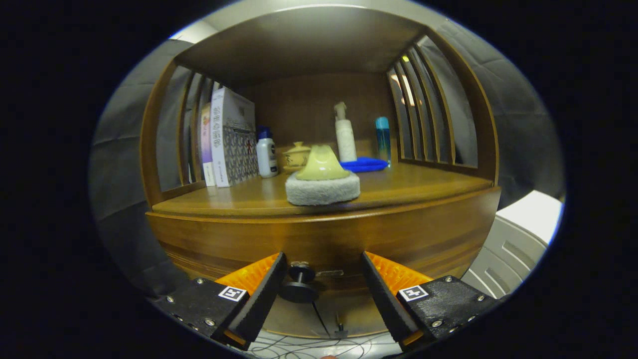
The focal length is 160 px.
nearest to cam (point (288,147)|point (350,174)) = Point (350,174)
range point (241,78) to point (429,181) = 57.1 centimetres
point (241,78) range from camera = 35.0 centimetres
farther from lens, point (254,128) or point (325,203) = Point (254,128)
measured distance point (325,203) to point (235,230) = 9.4 centimetres
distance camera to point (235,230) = 13.9 centimetres
